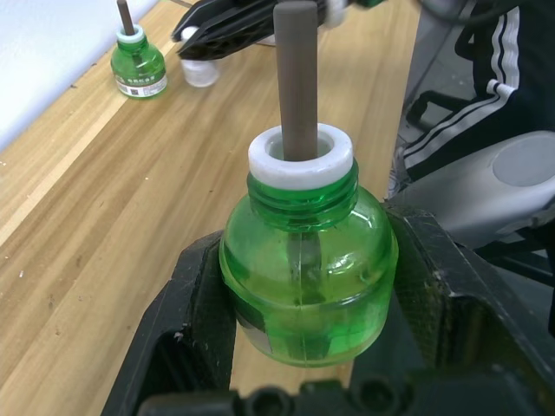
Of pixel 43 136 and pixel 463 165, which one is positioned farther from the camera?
pixel 463 165

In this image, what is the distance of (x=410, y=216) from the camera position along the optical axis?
0.082 meters

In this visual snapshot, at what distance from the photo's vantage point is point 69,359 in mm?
166

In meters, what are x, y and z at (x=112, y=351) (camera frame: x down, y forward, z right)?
(0.072, 0.170, -0.085)

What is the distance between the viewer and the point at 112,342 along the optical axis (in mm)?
172

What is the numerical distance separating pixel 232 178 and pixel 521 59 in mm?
659

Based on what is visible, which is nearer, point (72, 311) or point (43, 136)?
point (72, 311)

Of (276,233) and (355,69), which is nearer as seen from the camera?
(276,233)

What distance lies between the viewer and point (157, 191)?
0.724ft

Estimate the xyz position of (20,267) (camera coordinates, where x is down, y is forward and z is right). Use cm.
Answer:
(3.3, 18.6, -14.5)

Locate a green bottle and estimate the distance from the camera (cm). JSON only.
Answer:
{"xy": [303, 286], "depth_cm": 7.2}

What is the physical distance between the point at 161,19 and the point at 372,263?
1.127 feet

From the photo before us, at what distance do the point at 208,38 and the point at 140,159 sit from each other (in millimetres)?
94

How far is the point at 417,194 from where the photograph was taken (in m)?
0.379

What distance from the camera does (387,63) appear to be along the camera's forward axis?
32.2cm

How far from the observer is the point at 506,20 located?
2.229ft

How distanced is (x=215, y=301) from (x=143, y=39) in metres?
0.252

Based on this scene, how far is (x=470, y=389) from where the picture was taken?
0.050 m
